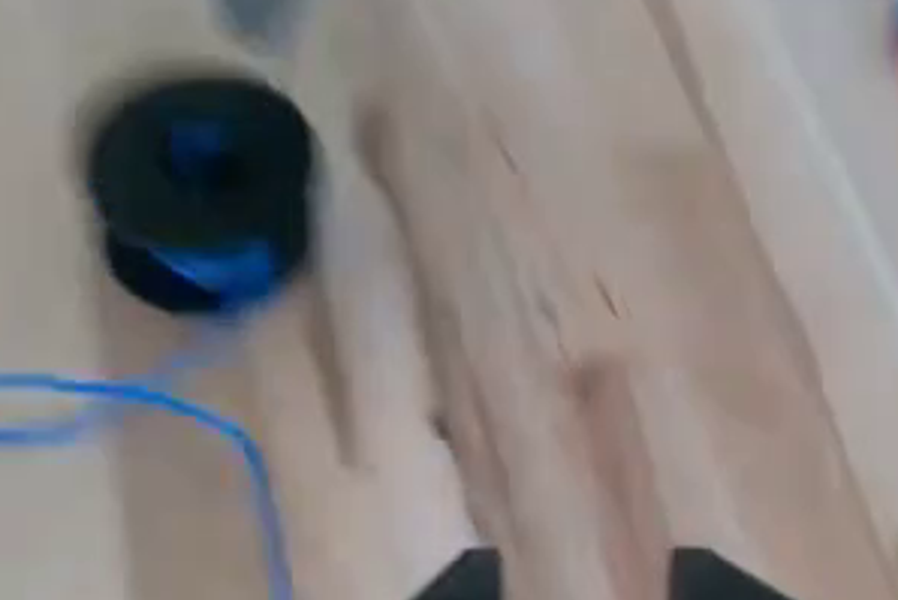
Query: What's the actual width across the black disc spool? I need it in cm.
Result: 5.9 centimetres
